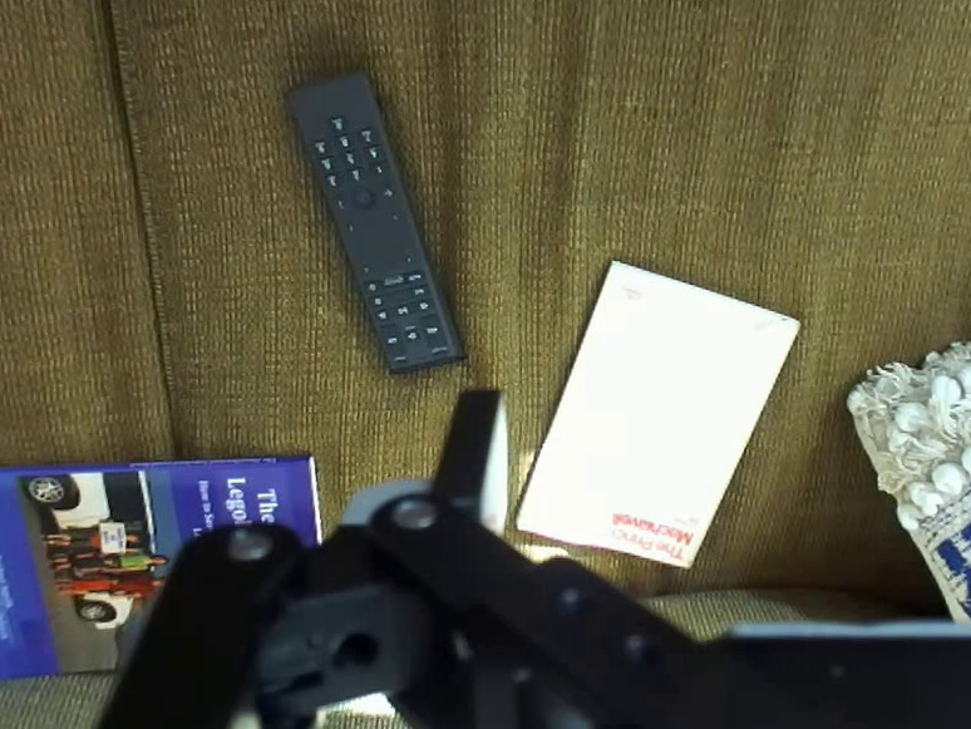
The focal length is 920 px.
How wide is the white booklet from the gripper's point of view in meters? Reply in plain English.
The breadth of the white booklet is about 0.126 m.
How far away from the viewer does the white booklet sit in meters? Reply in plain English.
The scene depth at the white booklet is 0.586 m.
